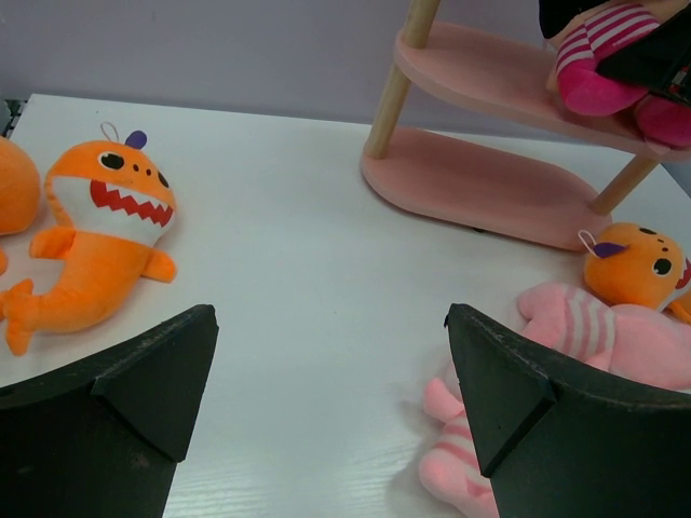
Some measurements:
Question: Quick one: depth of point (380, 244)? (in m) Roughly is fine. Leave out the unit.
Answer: 0.55

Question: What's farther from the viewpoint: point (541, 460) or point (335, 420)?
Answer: point (335, 420)

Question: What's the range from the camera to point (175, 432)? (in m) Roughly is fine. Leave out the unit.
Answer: 0.11

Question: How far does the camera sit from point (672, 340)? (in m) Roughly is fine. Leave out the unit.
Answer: 0.45

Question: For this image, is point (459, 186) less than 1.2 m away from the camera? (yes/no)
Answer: yes

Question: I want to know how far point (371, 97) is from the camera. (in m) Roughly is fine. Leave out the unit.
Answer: 0.67

